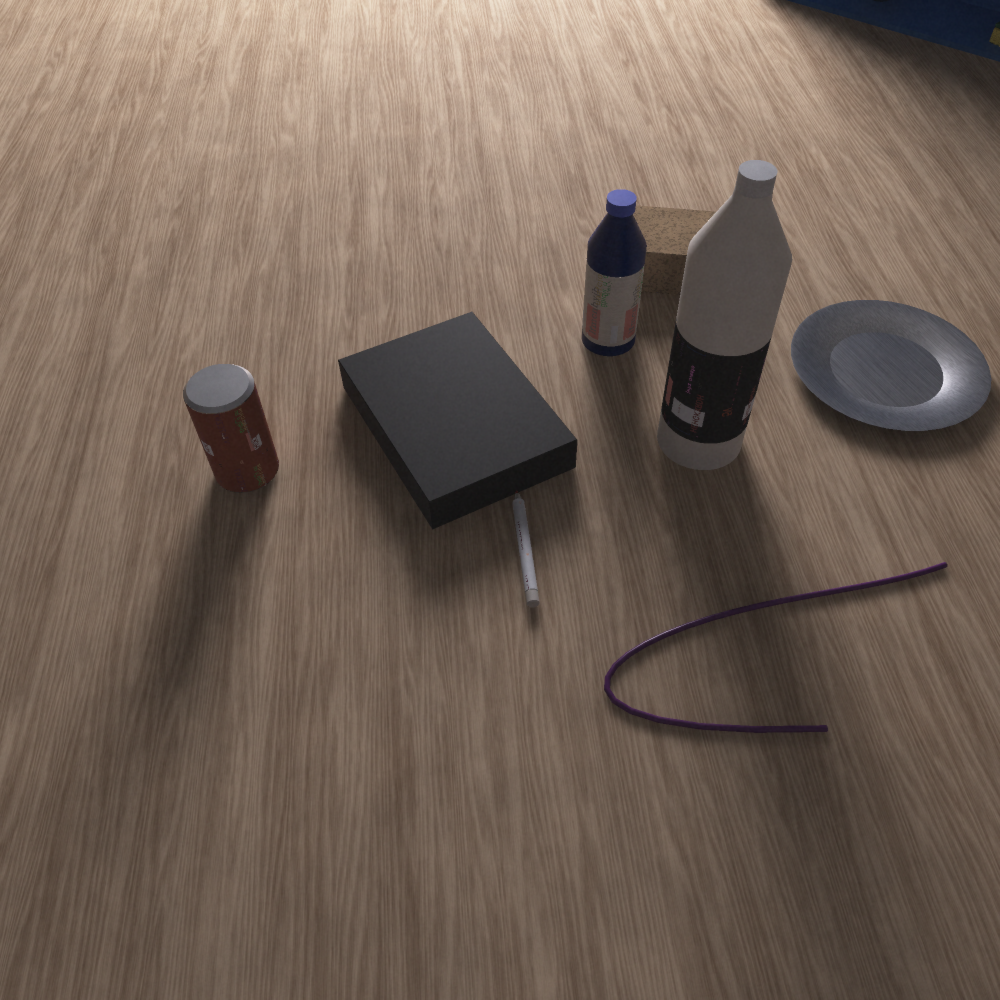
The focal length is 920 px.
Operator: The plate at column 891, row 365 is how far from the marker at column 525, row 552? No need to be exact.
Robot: Around 0.49 m.
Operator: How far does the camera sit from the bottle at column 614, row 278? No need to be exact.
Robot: It's roughly 0.97 m from the lens.
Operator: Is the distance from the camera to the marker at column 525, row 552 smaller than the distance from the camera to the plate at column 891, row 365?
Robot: Yes.
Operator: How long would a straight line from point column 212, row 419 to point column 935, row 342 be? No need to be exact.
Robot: roughly 0.79 m
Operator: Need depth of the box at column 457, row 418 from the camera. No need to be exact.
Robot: Maybe 0.93 m.
